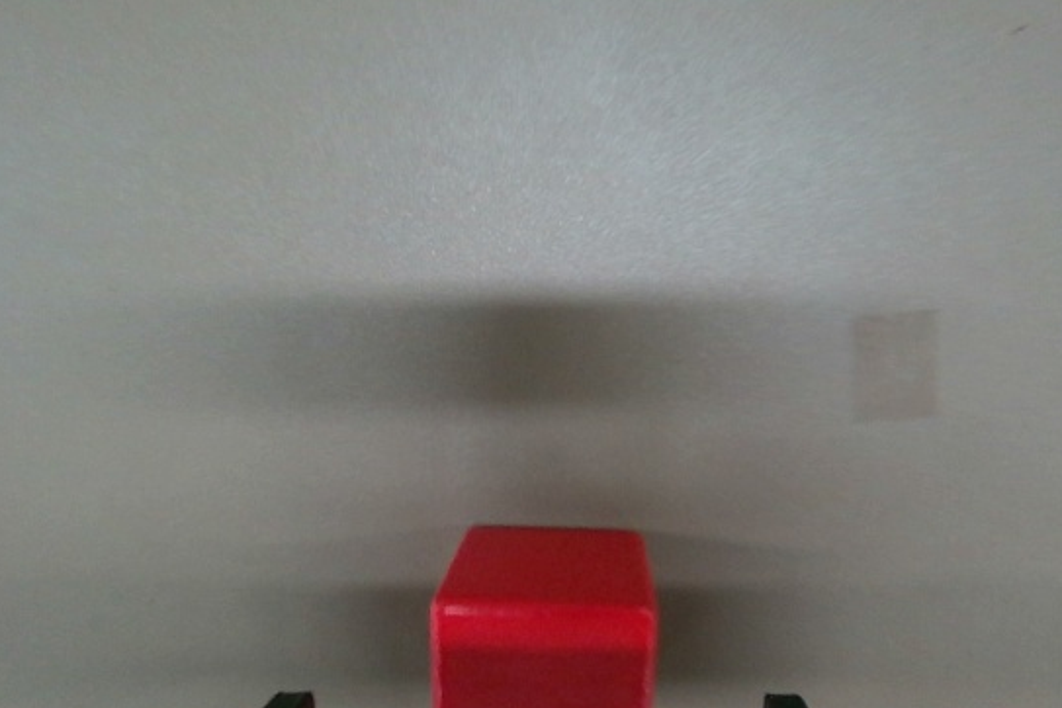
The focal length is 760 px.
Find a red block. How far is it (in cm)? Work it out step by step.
Pixel: (540, 611)
Endpoints: (433, 656), (654, 664)
Size in the image = sqrt((654 - 433)^2 + (664 - 656)^2) = 221 px
True size ≈ 5.0 cm
Distance = focal length * true size / size in the image = 760 * 5.0 / 221 = 17.2 cm
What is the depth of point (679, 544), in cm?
22.2
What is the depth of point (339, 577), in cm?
22.4
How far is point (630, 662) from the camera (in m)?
0.170
